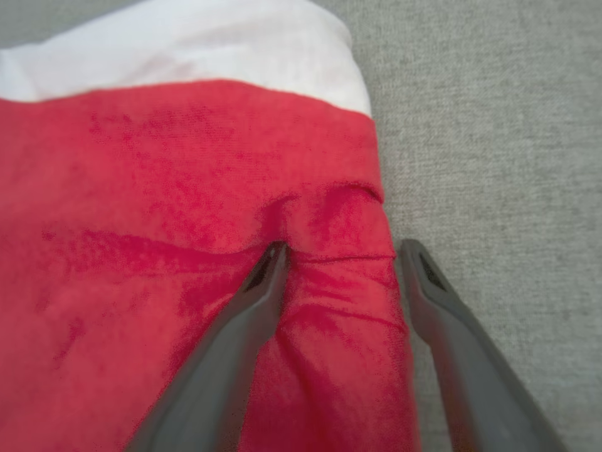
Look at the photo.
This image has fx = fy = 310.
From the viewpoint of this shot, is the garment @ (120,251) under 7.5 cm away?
no
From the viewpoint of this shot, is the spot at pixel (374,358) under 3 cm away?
no
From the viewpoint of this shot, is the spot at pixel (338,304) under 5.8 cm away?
no
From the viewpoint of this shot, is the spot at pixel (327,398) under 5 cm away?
no
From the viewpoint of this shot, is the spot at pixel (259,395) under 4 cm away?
no
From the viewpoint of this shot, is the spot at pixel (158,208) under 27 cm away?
yes
